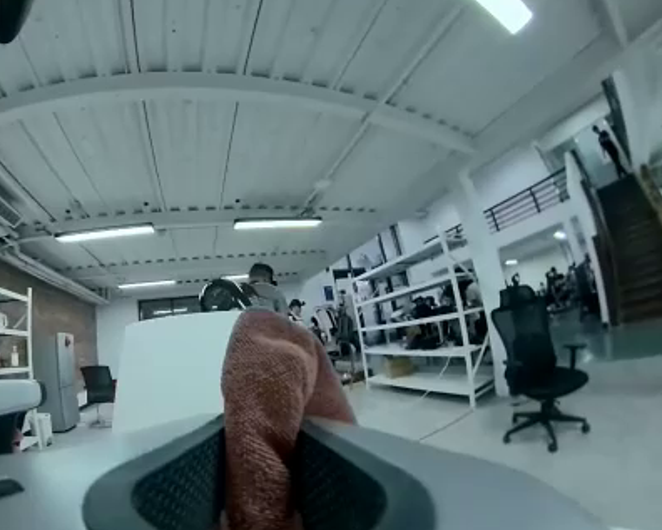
<question>Camera-to-pixel <271, 71> range in feet?</question>
<answer>5</answer>
<question>Tell me the distance between the camera and pixel <264, 193>. (Unit: feet)</question>
<answer>10</answer>
<question>What is the depth value of pixel <178, 157> in feet?</question>
<answer>7</answer>
<question>What's the distance from my viewpoint to pixel <196, 199> in feet?</question>
<answer>9</answer>
